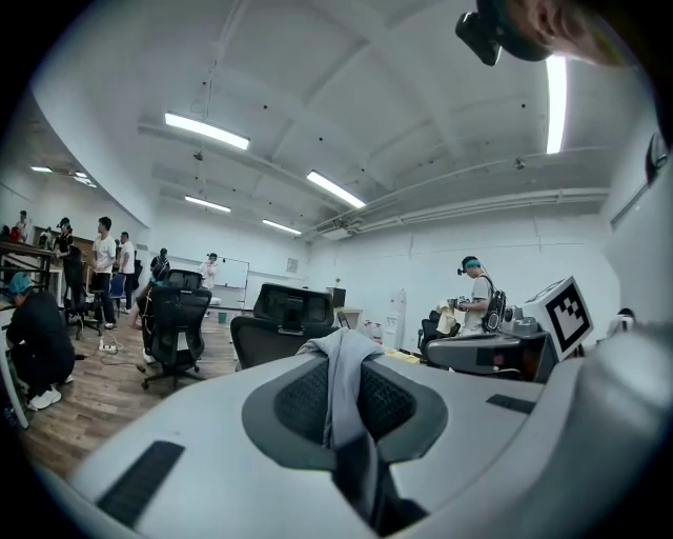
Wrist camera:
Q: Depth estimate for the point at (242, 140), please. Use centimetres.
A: Roughly 155 centimetres.
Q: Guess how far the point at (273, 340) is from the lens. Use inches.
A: The camera is 23 inches from the point at (273, 340).
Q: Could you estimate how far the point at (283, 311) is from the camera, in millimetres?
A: 612 millimetres, roughly.
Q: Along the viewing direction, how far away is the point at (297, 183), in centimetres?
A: It's roughly 344 centimetres from the lens.
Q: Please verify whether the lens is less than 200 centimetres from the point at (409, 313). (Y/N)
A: N
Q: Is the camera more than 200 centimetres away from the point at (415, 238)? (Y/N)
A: Y
